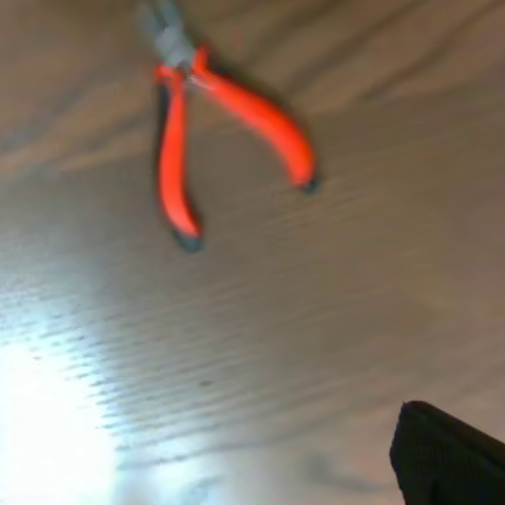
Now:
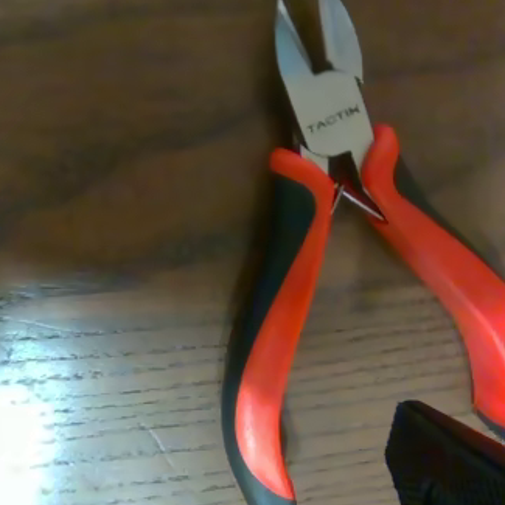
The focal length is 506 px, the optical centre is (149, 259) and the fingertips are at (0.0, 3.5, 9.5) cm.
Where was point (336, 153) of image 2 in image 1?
[178, 62]
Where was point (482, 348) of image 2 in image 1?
[276, 144]
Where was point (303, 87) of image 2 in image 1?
[158, 37]
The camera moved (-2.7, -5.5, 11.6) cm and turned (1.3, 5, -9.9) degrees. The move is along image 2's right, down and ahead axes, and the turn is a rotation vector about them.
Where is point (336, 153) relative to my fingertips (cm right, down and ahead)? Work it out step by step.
Same point in image 1: (178, 62)
Lens distortion: small
With the camera's turn undone = (178, 62) rotated by (-1.3, -5, 9.9) degrees = (166, 80)
Disparity in x = 166 - 336 = -170 px
Pixels from centre = 166 - 149 = 17 px
Depth = (focal length * move right - pixels from centre * move ahead) / disparity = (506 * (-2.7) - 17 * 11.6) / (-170) = (-1366.2 - 197.2) / (-170) = -1563.4 / (-170) = 9.2 cm
Right of the camera = (x - centre x) * depth / focal length = (336 - 149) * 9.2 / 506 = 3.4 cm
Down from the camera = (y - centre y) * depth / focal length = (153 - 259) * 9.2 / 506 = -1.9 cm
Offset = (right, down, depth) - fingertips = (3.4, -1.9, 9.2) - (0.0, 3.5, 9.5) = (3.4, -5.4, -0.3) cm
If I closed now, would that point be between the fingertips? no
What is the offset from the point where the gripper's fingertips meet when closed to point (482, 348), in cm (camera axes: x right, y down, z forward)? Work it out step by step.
Same point in image 1: (276, 144)
Lens distortion: small
With the camera's turn undone = (276, 144) rotated by (-1.3, -5, 9.9) degrees = (246, 177)
Disparity in x = 246 - 482 = -236 px
Pixels from centre = 246 - 149 = 97 px
Depth = (focal length * move right - pixels from centre * move ahead) / disparity = (506 * (-2.7) - 97 * 11.6) / (-236) = (-1366.2 - 1125.2) / (-236) = -2491.4 / (-236) = 10.6 cm
Right of the camera = (x - centre x) * depth / focal length = (482 - 149) * 10.6 / 506 = 7.0 cm
Down from the camera = (y - centre y) * depth / focal length = (348 - 259) * 10.6 / 506 = 1.9 cm
Offset = (right, down, depth) - fingertips = (7.0, 1.9, 10.6) - (0.0, 3.5, 9.5) = (7.0, -1.6, 1.1) cm
If I closed now, would that point be between the fingertips? no
